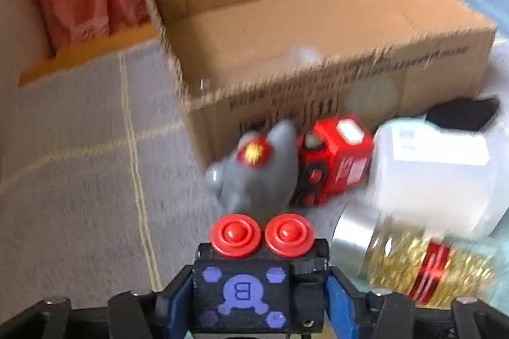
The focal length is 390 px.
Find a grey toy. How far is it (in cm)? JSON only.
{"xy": [254, 182], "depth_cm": 19.0}
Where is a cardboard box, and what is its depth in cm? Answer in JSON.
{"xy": [400, 47], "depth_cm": 23.4}
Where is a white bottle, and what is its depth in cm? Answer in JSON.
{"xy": [456, 182], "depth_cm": 19.1}
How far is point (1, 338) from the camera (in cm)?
7.1
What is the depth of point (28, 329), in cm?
7.9
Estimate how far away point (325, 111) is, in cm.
25.3
